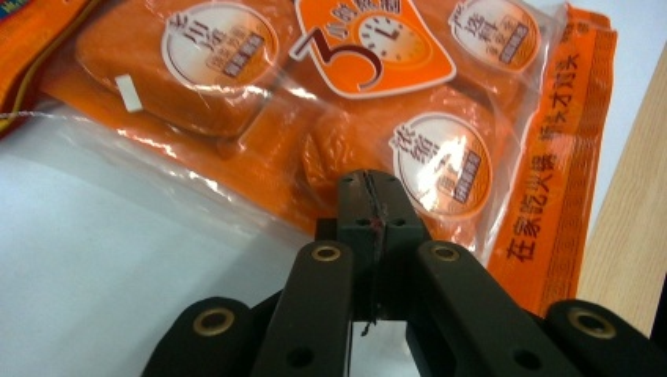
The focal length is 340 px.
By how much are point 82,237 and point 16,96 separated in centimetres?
4.9

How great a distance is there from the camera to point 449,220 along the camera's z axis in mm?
94

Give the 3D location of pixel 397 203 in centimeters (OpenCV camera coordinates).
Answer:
(1.5, 0.3, 8.1)

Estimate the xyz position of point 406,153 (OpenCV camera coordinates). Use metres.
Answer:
(0.021, -0.010, 0.097)

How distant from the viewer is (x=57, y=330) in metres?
0.094

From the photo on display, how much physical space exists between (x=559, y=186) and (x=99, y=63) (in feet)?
0.470

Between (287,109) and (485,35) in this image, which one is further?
(485,35)

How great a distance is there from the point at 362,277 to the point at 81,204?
3.61 inches

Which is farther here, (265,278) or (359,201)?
(265,278)

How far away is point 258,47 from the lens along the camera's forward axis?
9.8 centimetres

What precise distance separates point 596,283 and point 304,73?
145 mm

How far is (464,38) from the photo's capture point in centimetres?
11.8

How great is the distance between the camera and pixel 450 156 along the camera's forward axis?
0.099 metres

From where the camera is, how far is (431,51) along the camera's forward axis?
0.109 metres

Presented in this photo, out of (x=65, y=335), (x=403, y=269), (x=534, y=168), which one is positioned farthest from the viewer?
(x=534, y=168)

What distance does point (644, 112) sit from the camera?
0.177 metres

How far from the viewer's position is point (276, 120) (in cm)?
9.8

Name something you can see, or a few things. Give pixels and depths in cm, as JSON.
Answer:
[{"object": "snack bag", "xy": [331, 102], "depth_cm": 9.8}]
